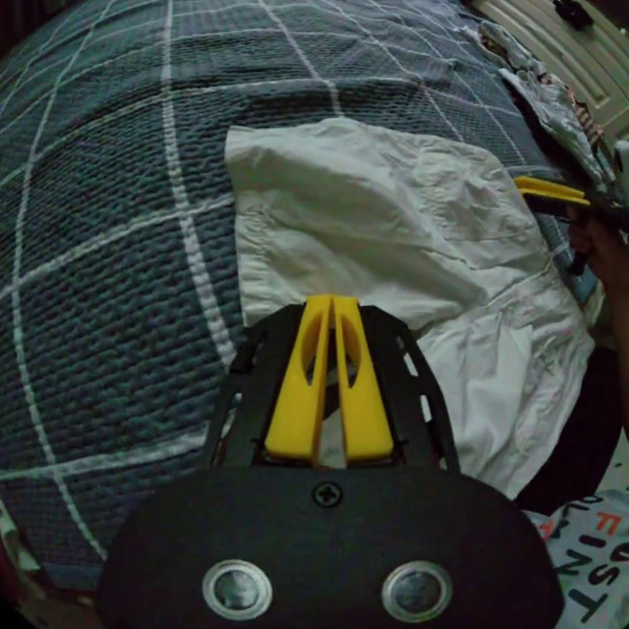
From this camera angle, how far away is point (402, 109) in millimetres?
290

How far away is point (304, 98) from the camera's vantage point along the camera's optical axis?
24.8cm

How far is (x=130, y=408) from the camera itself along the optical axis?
0.160m

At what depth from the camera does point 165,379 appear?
170 millimetres

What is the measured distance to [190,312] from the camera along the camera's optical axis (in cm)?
18.3

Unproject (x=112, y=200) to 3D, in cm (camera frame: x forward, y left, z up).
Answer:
(18.1, 19.1, 10.2)

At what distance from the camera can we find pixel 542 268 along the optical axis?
0.273 m

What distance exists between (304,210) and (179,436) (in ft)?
0.671

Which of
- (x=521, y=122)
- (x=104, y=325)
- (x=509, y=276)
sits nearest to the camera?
(x=104, y=325)

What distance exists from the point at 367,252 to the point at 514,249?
0.725 ft

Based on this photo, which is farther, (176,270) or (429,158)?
(429,158)

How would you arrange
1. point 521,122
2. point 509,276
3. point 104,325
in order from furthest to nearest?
point 521,122 → point 509,276 → point 104,325

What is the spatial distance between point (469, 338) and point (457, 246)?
0.356 feet

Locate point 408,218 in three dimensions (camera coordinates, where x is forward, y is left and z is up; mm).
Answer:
(200, -80, 82)

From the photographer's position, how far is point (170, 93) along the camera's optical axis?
0.677 feet

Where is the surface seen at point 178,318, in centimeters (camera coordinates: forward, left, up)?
(18.0, 10.3, -0.4)

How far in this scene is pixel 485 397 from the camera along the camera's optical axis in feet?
0.586

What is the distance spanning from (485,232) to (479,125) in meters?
0.299

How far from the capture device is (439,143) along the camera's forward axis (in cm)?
27.6

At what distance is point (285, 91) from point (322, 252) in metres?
0.231

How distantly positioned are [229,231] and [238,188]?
0.041 meters

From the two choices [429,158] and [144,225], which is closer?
[144,225]
